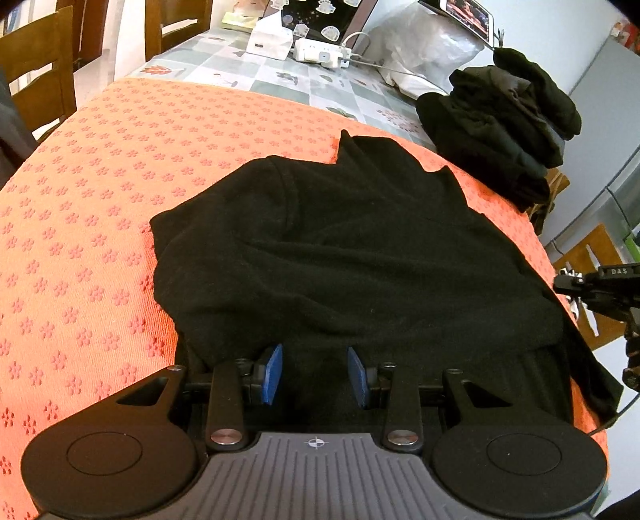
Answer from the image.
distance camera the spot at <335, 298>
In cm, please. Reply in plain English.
The range from the camera to the spot at <335, 298> is 18.3 cm.
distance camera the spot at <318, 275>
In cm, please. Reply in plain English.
The range from the camera to the spot at <318, 275> is 18.2 cm.
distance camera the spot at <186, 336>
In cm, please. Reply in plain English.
The range from the camera to the spot at <186, 336> is 13.1 cm.
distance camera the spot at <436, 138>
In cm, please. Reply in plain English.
The range from the camera to the spot at <436, 138> is 50.6 cm.
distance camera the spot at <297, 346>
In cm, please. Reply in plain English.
The range from the camera to the spot at <297, 346> is 16.0 cm.
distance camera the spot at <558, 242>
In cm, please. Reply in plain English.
The range from the camera to the spot at <558, 242> is 100.2 cm.
